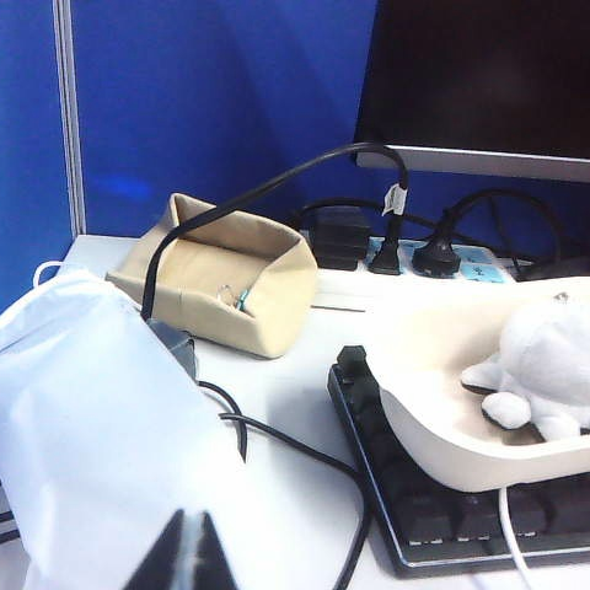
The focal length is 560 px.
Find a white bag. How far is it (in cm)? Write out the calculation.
Position in the image: (103, 436)
Edge pixels: (2, 478), (217, 417)
Span in the image = √((217 − 2)² + (478 − 417)²) = 223 px
True span ≈ 9.3 cm
Distance = focal length × true span / span in the image = 560 × 9.3 / 223 = 23.4 cm
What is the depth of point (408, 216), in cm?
50.3
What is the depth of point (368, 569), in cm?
26.4
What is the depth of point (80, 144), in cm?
52.9
